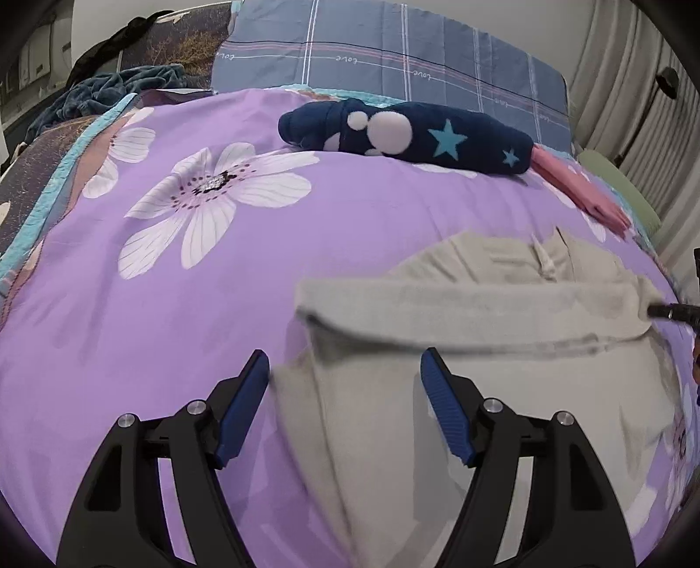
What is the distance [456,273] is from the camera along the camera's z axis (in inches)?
7.04

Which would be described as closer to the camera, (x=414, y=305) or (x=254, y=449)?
(x=254, y=449)

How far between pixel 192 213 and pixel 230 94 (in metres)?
0.36

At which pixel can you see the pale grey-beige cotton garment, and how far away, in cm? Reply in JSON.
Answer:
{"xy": [393, 430], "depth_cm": 10.8}

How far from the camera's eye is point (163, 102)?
1.069 ft

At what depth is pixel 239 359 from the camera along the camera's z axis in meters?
0.14

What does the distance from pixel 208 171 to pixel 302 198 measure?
163mm

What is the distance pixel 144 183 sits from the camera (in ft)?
0.83

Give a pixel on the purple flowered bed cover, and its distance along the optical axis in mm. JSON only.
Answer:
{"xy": [153, 306], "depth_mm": 161}

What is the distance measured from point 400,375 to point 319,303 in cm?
5.5

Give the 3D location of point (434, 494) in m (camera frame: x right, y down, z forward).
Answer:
(0.039, 0.094, 0.088)

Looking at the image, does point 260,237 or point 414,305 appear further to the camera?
point 260,237

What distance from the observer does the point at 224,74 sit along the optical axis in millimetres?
510

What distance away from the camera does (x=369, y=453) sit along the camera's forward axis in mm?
101

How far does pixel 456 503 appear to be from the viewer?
0.08 m

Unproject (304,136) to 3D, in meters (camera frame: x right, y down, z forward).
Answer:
(-0.061, -0.211, 0.338)

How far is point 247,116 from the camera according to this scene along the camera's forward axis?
37.4 cm

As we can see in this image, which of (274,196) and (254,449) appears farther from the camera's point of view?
(274,196)

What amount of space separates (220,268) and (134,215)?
0.484ft
